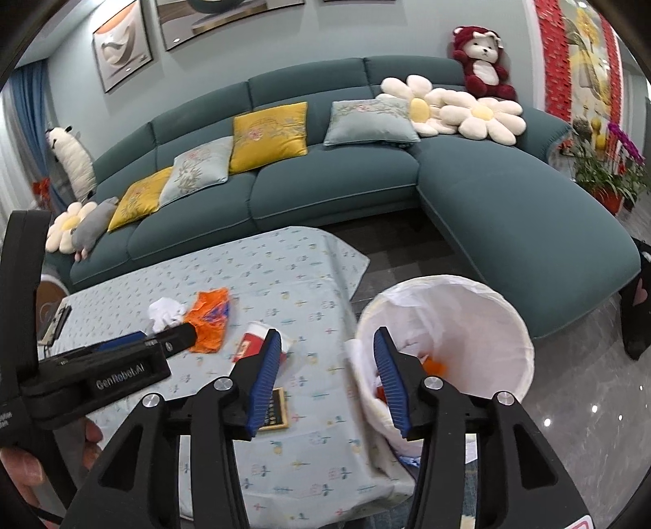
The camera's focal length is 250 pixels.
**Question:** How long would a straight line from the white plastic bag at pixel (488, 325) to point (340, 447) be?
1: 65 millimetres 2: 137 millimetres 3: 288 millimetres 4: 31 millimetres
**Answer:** 3

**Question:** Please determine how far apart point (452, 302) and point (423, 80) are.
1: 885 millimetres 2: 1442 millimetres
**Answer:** 2

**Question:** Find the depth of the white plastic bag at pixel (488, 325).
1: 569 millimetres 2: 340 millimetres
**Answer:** 2

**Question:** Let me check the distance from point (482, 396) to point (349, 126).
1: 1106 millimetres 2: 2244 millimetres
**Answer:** 1

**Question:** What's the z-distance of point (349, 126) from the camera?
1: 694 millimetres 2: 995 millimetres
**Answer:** 2

